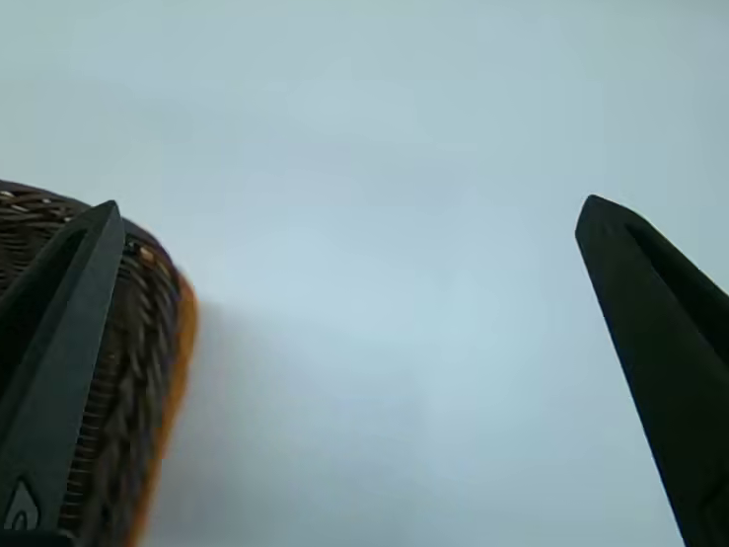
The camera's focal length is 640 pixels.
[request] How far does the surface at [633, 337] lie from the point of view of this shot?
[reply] around 117 mm
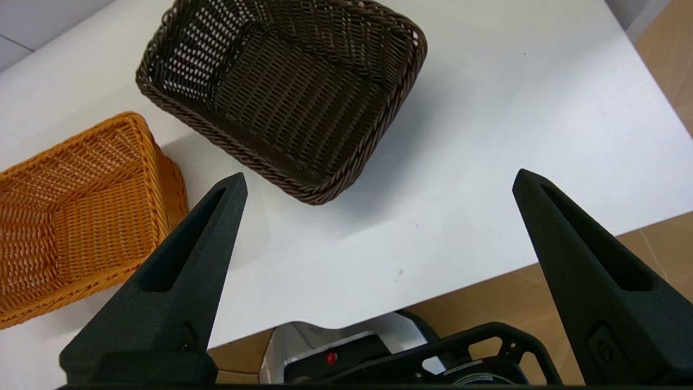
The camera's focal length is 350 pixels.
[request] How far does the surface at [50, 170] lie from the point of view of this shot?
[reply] around 441 mm
